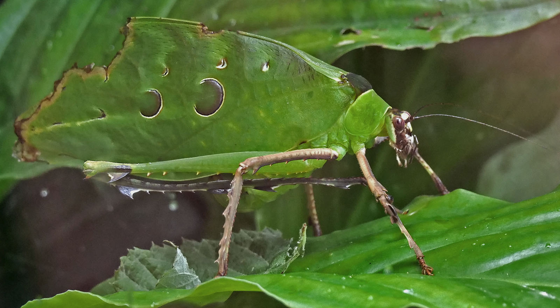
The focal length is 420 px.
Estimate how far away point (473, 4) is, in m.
0.093
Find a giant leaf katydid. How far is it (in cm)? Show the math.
Pixel: (212, 114)
Edge pixels: (18, 118), (411, 128)
Apparent size = sqrt((411 - 18)^2 + (128 - 118)^2) = 393 px
Actual size: about 7.5 cm
Depth = focal length * actual size / apparent size = 420 * 7.5 / 393 = 8.0 cm
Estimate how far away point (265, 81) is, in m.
0.083
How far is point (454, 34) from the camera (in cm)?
9.3
